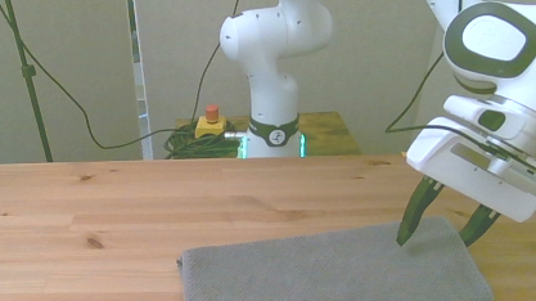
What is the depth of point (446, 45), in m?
0.641
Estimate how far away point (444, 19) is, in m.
0.745
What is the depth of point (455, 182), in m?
0.640
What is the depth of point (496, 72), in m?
0.608
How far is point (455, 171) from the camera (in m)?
0.634
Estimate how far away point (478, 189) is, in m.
0.648
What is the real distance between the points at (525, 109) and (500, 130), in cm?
3.5
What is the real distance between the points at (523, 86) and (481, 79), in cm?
6.0
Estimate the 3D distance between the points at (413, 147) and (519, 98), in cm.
12.9
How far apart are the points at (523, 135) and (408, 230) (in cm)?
17.6
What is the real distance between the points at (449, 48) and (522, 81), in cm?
9.4
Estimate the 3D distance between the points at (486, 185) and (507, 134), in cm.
7.7
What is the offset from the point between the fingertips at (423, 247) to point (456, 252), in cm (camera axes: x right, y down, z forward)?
4.4, 0.7, -0.4
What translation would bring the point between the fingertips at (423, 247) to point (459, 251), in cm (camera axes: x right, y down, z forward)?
4.7, 0.5, -0.5
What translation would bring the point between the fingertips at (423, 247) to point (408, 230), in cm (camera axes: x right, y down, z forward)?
-3.3, -2.5, -2.7
